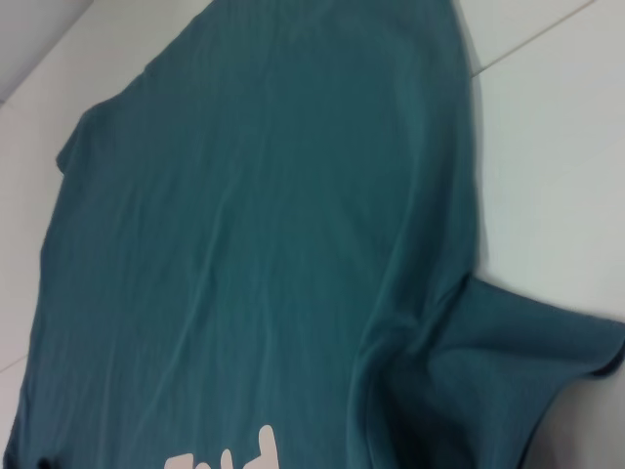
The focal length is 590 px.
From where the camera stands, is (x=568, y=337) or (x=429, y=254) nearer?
(x=568, y=337)

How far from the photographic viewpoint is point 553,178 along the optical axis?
28.4 cm

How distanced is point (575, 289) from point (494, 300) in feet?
0.12

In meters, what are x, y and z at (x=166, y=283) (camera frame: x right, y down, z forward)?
(-0.124, 0.039, 0.483)

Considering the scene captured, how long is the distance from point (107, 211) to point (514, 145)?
0.44 meters

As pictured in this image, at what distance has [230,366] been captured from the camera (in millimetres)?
389

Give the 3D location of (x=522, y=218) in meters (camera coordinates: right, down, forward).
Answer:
(0.099, -0.009, 0.287)

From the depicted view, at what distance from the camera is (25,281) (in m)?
0.69

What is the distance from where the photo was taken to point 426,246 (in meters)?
0.30

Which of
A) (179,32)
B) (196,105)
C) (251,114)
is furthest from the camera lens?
(179,32)

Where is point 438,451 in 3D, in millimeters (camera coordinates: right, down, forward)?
(53, 94, 260)

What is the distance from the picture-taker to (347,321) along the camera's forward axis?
0.33m

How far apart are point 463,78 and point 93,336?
15.09 inches

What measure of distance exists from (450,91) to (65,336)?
0.42 meters

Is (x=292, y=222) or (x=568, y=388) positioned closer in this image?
(x=568, y=388)

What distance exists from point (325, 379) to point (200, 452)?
11.0cm

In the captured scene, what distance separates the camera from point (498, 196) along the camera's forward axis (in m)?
0.30

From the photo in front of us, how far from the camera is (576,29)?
1.013 feet

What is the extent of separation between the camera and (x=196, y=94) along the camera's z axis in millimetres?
577

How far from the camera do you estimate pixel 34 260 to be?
70.3 cm

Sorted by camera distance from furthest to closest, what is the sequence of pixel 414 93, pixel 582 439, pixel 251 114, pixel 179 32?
pixel 179 32 → pixel 251 114 → pixel 414 93 → pixel 582 439

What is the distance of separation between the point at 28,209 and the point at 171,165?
1.105 feet

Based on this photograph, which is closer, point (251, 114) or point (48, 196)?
point (251, 114)
